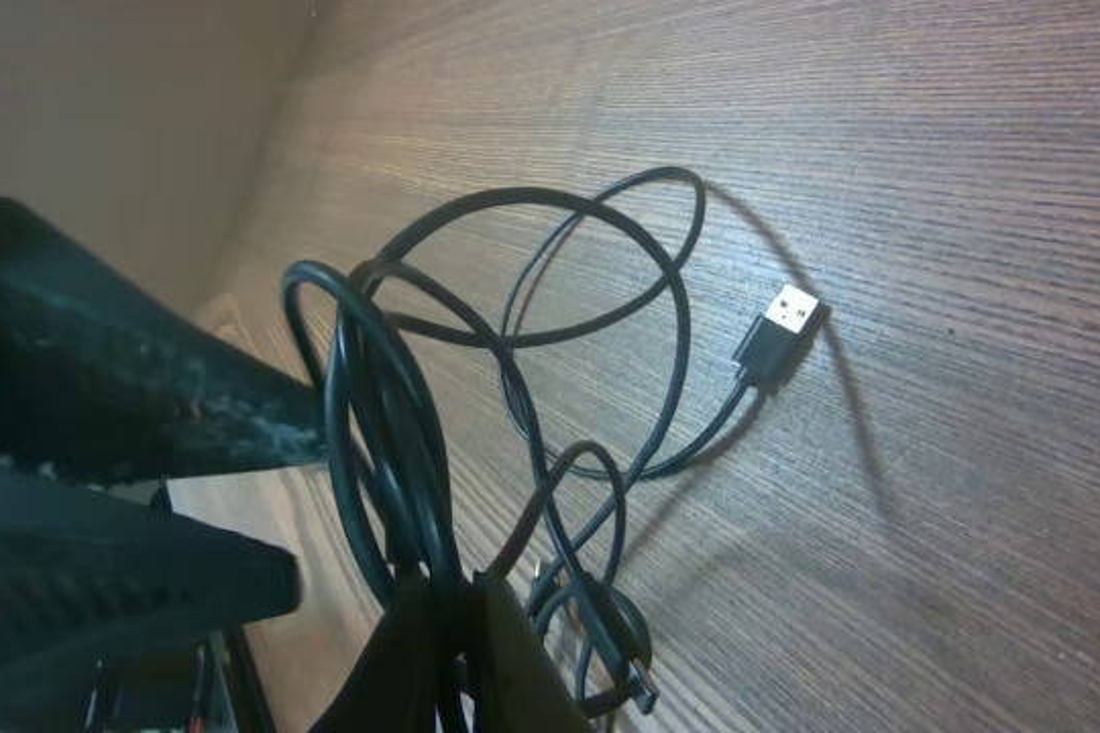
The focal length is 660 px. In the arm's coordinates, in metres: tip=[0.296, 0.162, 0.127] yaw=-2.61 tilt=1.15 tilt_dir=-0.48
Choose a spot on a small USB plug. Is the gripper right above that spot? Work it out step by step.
Small USB plug: pixel (781, 328)
Going straight down, the gripper lands at: (861, 645)
Gap right in the picture ≈ 0.001 m
Gap up in the picture ≈ 0.096 m
Picture right, in the arm's axes = (cos(yaw), sin(yaw)) = (cos(-2.61), sin(-2.61)) = (-0.862, -0.507)
Picture up, in the arm's axes = (-sin(yaw), cos(yaw)) = (0.507, -0.862)
Move = gap right × picture right + gap up × picture up = 0.001 × (-0.862, -0.507) + 0.096 × (0.507, -0.862) = (0.048, -0.083) m
Target = tip + move = (0.296, 0.162) + (0.048, -0.083) = (0.344, 0.079) m
Length of the move = √(0.048² + (-0.083)²) = 0.096 m
Lined up (within 0.02 m)? 0.096 ≥ 0.02, so no
